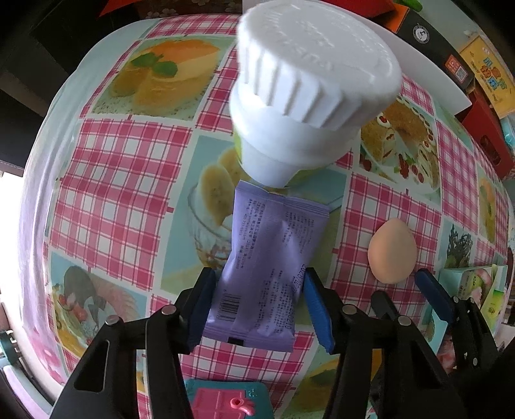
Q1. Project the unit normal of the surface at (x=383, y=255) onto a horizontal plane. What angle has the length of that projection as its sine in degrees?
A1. 5 degrees

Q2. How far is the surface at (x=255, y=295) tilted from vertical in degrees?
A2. 80 degrees

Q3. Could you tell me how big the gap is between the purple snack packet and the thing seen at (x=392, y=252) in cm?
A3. 3.6 cm

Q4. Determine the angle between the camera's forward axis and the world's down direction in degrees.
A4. 7 degrees

